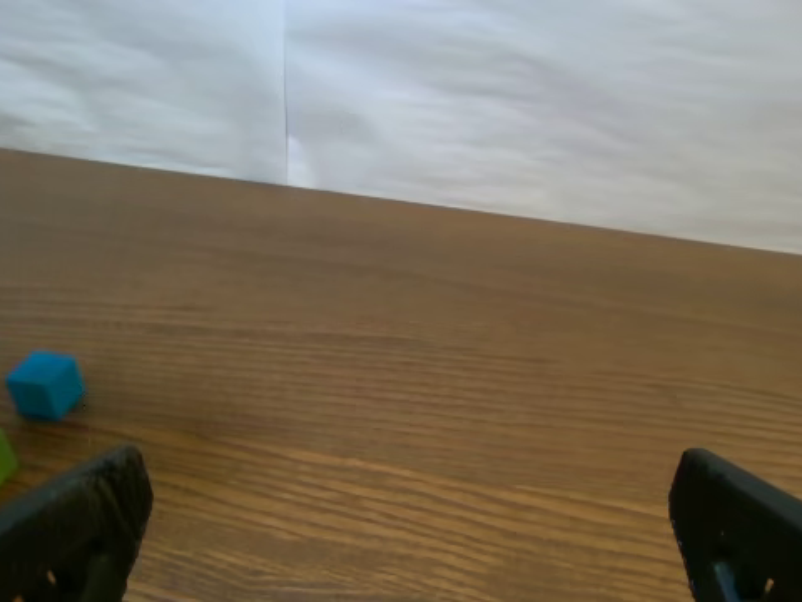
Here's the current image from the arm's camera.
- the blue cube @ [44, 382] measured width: 4 cm
